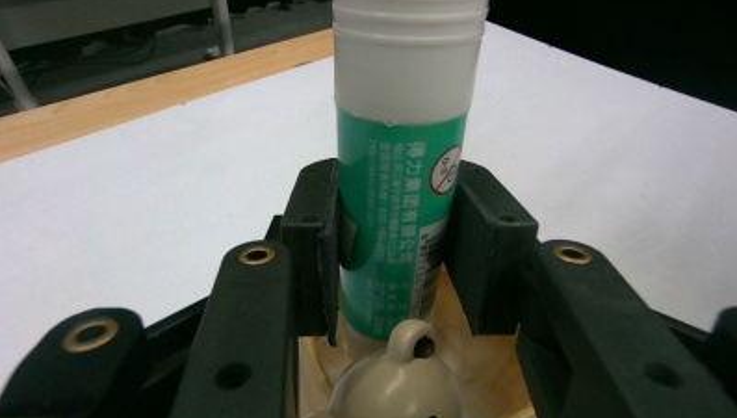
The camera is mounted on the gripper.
At what distance from the camera does point (x=713, y=361) appear (millimetres)? No need to be exact.

approximately 62 mm

How far away does point (x=288, y=261) sit from the point where this was shot (millimetres)? No need to be exact.

approximately 73 mm

Depth estimate for point (x=322, y=192), please. Report lengths in millimetres. No need to be exact.

approximately 90 mm

Give me the depth of point (x=717, y=307). Report lengths in millimetres. No need to be exact.

approximately 224 mm

How far off is point (x=710, y=56) from whoever took this picture (millimetres)? No need to be exact.

approximately 664 mm

